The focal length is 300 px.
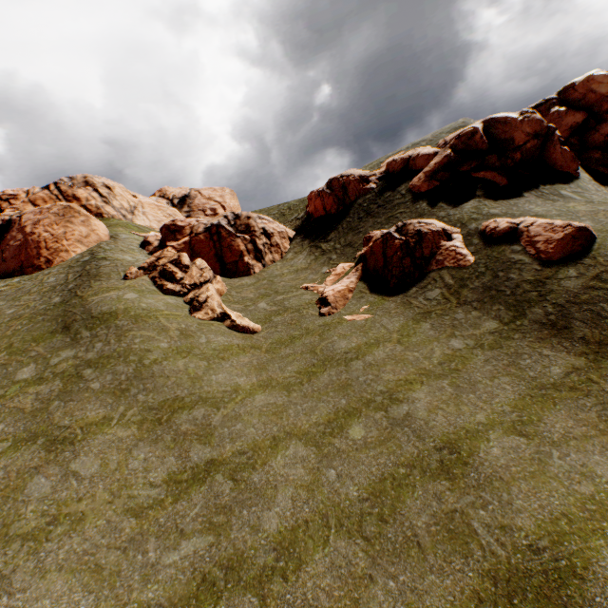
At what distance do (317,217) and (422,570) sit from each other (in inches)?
1191

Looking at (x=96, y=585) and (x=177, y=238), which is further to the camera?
(x=177, y=238)

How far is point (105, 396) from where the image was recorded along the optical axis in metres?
13.2

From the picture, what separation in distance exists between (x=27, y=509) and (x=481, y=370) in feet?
54.7

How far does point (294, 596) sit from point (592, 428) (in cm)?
1018

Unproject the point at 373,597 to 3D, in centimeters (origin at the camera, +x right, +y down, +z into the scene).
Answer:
(170, 714, 740)

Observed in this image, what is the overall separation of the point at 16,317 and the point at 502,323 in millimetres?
27139

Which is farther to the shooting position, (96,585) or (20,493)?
(20,493)

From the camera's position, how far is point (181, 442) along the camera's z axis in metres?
11.7

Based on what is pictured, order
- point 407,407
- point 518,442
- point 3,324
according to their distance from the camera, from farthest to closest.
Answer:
point 3,324, point 407,407, point 518,442

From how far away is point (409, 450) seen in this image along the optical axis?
10.2 m

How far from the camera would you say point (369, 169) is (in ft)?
109

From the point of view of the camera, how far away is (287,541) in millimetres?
8609

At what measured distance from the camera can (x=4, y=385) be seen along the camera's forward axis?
1385cm

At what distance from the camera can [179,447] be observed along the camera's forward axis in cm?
1149

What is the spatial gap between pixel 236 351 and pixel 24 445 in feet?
29.0

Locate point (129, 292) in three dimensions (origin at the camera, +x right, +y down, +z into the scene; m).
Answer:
(-11.08, -0.76, 19.33)

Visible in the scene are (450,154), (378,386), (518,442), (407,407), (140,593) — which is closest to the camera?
(140,593)

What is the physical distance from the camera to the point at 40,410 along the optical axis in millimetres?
12594

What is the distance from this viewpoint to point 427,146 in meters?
28.2

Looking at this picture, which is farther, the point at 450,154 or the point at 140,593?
the point at 450,154

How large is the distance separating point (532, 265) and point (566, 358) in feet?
18.1

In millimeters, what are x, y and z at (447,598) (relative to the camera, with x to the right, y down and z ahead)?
(3364, 6872, 7105)
